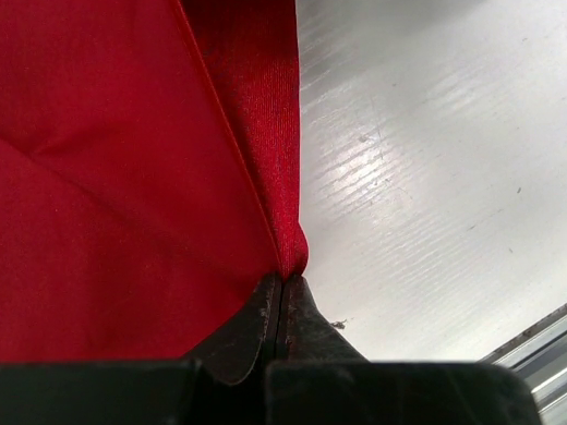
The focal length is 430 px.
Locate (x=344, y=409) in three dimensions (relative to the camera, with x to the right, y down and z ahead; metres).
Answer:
(0.004, 0.015, 0.030)

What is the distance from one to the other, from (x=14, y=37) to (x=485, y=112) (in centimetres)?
19.2

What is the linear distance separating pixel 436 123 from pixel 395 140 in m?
0.021

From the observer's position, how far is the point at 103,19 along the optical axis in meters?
0.153

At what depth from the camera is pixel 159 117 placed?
0.161 meters

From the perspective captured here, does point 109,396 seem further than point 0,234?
No

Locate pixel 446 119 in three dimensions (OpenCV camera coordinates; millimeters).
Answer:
(75, -43, 195)

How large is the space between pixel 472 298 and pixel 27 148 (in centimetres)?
21.4

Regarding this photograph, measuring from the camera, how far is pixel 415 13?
183 millimetres

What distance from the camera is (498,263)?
0.217m

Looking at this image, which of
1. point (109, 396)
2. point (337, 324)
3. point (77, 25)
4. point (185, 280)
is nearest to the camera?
point (109, 396)

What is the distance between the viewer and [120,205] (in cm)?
16.7

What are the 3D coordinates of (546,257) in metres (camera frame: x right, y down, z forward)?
(0.142, 0.024, 0.221)

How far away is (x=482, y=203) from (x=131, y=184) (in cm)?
16.3

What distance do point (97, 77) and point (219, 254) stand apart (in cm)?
7.8

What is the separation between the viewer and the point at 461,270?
0.704 ft

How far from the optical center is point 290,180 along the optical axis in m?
0.185

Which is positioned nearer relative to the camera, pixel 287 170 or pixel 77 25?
pixel 77 25

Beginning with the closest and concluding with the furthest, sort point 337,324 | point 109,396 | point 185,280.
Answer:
point 109,396 < point 185,280 < point 337,324

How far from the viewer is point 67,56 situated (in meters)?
0.155

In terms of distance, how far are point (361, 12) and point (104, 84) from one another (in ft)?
0.347

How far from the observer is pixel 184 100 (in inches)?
6.35

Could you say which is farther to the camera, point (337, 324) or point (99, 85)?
point (337, 324)
